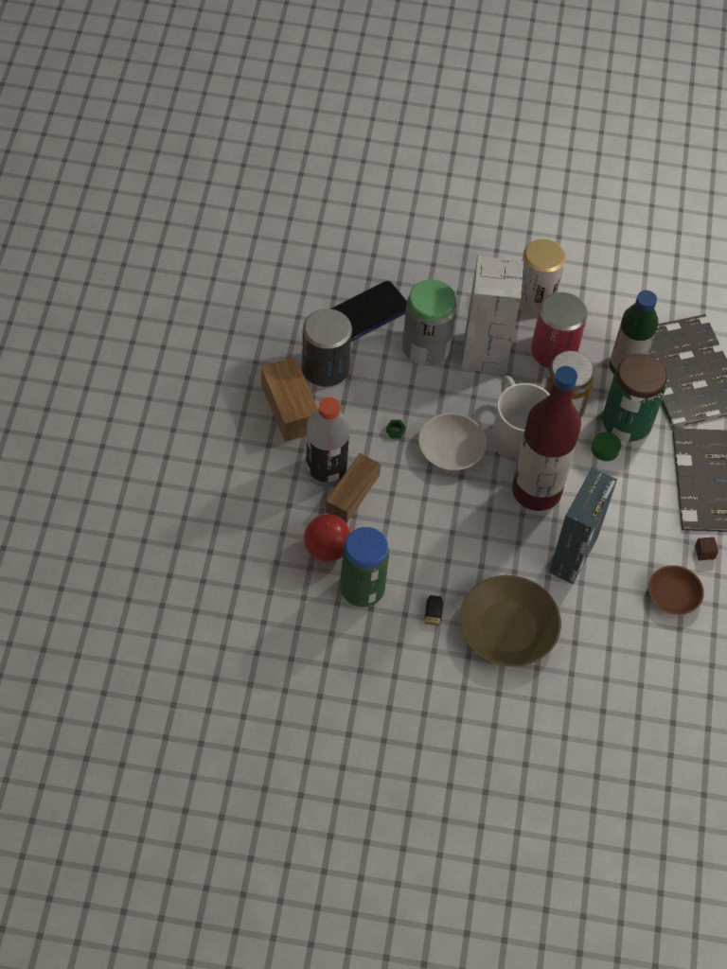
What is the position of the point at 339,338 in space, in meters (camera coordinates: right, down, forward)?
(-0.036, -0.219, 2.561)

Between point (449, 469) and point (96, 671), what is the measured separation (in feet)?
1.97

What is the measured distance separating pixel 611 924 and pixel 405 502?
684 mm

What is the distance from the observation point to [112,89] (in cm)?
294.9

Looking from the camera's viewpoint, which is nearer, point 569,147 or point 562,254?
point 562,254

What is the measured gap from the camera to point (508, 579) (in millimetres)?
2462

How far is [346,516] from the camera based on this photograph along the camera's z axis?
2505 millimetres

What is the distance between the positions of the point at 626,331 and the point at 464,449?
0.997 ft

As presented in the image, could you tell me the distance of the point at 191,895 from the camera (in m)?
2.22

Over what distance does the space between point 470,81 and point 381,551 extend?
1.04m

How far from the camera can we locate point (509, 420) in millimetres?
2626

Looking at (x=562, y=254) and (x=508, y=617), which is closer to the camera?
(x=508, y=617)

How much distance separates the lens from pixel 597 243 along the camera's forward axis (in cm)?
282.0

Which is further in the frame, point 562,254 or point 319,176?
point 319,176

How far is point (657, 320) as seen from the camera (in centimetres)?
258.3

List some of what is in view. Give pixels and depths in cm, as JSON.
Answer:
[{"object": "bowl", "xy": [676, 590], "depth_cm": 248.6}, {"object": "block", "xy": [706, 548], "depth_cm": 249.9}]

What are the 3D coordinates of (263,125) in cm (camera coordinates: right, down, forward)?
(-17.1, -61.5, 292.2)

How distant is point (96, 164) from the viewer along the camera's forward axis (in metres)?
2.86
